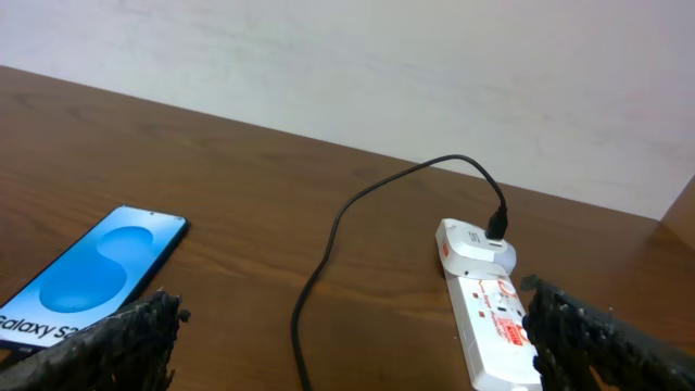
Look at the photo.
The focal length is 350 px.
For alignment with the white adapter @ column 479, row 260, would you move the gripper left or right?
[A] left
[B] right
B
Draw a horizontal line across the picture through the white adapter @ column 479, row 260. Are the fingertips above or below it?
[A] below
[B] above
A
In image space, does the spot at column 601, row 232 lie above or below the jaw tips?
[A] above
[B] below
A
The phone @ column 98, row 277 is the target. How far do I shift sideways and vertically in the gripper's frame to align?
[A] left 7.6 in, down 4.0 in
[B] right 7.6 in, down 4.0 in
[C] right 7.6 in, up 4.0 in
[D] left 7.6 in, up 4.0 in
A
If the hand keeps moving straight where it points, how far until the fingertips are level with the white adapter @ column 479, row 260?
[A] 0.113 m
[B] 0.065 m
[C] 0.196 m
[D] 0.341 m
C
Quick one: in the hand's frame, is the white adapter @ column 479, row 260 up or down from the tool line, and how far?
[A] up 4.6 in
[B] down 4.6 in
B
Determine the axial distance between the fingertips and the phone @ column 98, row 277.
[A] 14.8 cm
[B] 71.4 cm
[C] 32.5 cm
A
